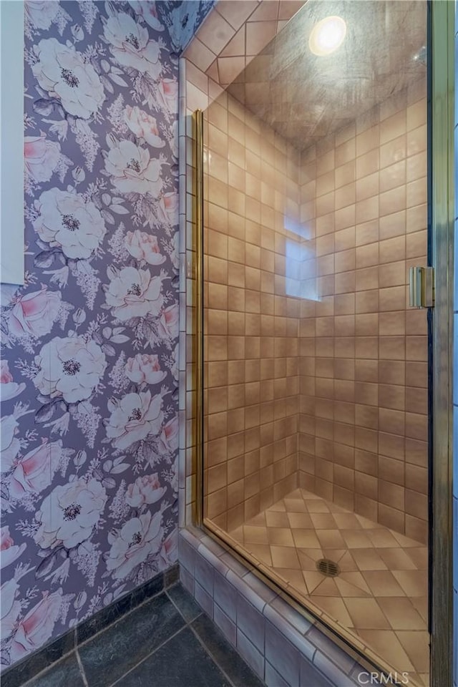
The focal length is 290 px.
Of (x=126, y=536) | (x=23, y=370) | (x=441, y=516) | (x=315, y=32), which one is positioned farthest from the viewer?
(x=315, y=32)

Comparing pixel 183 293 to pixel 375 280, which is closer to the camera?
pixel 183 293

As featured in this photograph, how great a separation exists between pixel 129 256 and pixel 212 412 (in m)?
0.68

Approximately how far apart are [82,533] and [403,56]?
2.03 m

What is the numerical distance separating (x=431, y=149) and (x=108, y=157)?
0.88m

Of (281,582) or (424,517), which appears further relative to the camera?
(424,517)

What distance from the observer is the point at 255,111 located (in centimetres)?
133

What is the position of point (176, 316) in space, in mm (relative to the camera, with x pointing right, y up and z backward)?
(-200, 102, -1087)

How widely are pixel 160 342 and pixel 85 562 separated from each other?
2.33 feet

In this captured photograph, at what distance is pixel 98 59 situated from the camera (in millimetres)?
880

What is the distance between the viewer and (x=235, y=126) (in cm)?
128

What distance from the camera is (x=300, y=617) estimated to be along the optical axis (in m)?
0.73

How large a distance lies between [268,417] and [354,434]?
1.45 feet

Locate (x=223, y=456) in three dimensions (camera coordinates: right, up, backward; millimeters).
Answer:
(-23, -489, -1232)

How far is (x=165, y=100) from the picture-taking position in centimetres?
105

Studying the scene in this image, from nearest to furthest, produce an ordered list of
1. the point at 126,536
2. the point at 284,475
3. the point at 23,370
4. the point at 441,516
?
1. the point at 441,516
2. the point at 23,370
3. the point at 126,536
4. the point at 284,475

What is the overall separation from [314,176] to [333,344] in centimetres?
92

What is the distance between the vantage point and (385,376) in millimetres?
1342

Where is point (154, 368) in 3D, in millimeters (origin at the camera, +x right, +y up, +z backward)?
(-268, -91, -1022)

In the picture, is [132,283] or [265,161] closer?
[132,283]

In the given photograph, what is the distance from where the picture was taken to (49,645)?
2.59 feet

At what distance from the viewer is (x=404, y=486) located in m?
1.28

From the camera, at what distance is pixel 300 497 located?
5.04 feet
